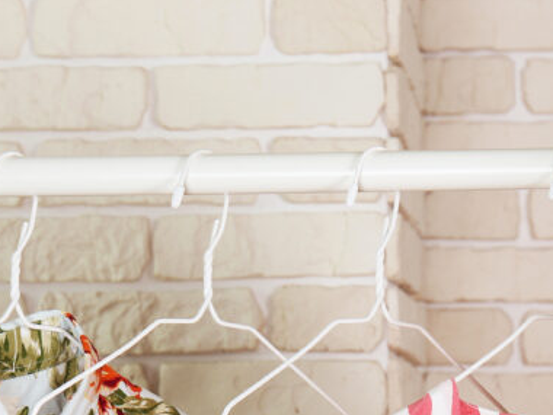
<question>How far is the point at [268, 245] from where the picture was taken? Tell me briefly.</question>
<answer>5.2 feet or so.</answer>
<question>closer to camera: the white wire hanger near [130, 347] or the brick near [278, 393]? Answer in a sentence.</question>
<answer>That would be the white wire hanger.</answer>
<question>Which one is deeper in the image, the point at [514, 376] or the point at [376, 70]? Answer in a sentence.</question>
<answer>It's the point at [514, 376].</answer>
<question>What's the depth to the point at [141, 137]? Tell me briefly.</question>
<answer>5.2 feet or so.</answer>
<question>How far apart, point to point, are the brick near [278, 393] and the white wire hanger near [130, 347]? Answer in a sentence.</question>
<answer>My estimate is 0.8 feet.</answer>
